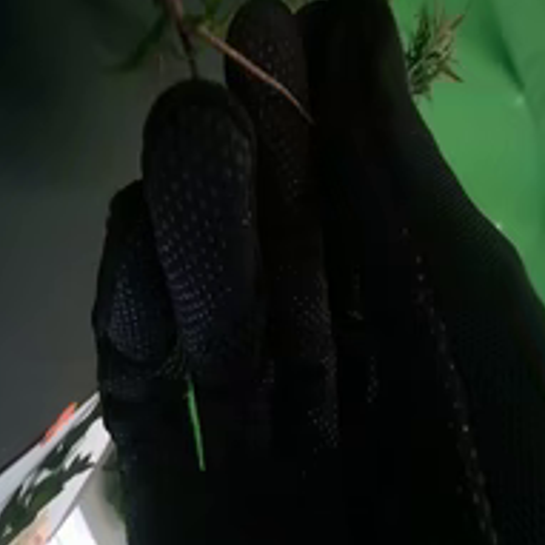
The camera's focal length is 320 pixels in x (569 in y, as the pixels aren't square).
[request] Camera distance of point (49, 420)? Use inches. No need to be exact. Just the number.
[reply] 9
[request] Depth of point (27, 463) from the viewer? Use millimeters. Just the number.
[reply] 235
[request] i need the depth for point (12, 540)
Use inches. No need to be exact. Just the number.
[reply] 11
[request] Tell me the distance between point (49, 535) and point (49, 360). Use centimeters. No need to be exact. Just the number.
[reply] 29
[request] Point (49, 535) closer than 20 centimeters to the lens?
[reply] No
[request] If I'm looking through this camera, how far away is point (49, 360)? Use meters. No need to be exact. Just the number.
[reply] 0.19
